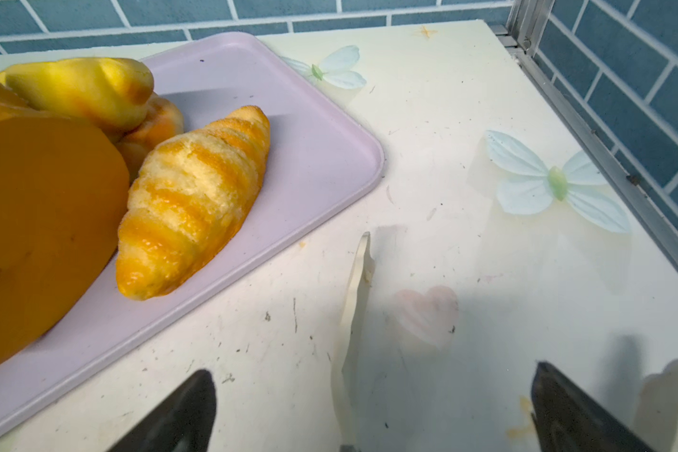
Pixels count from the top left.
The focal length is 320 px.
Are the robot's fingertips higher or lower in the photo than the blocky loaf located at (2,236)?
Lower
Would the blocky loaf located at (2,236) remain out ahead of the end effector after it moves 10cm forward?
No
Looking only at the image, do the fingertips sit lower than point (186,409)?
No
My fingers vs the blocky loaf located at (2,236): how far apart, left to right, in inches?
Left: 6.0in
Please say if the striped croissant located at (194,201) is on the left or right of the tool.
Left
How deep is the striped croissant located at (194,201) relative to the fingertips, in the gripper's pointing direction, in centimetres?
10.0cm
